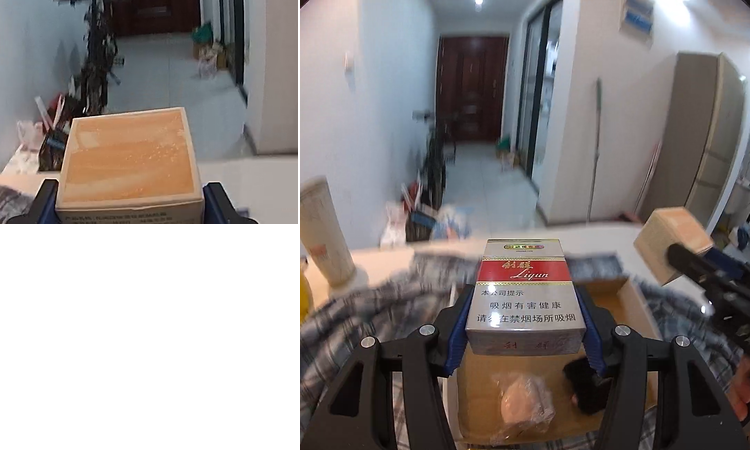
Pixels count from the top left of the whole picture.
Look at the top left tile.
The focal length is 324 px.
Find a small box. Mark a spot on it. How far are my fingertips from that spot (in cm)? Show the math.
Where the fingertips would meet: pixel (131, 194), depth ≈ 12.9 cm
Small box: pixel (130, 180), depth ≈ 10.7 cm
Ahead = object depth - fingertip depth = 10.7 - 12.9 = -2.2 cm
Right of the fingertips ≈ 0.0 cm
Down from the fingertips ≈ -1.1 cm
Total distance = sqrt(ahead^2 + right^2 + down^2) = sqrt((-2.2)^2 + 0.0^2 + (-1.1)^2) = 2.5 cm
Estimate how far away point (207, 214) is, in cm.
10.1
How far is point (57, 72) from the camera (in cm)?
236.7
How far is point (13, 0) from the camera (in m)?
1.675
